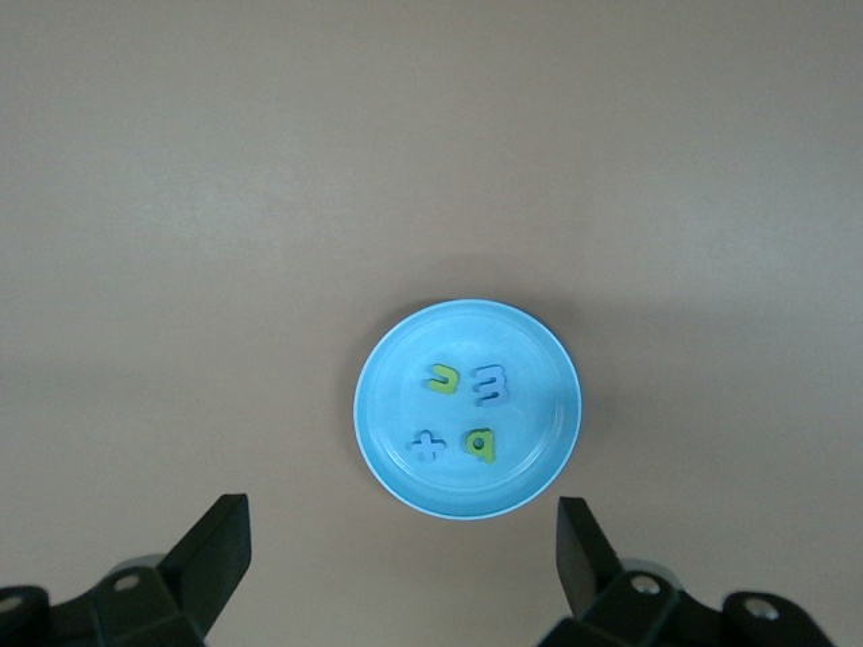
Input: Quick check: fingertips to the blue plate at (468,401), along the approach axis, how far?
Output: ~12.3 inches
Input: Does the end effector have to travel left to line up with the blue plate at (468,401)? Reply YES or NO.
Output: NO
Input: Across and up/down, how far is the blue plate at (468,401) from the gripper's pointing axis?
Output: 1.6 inches right / 1.2 inches down
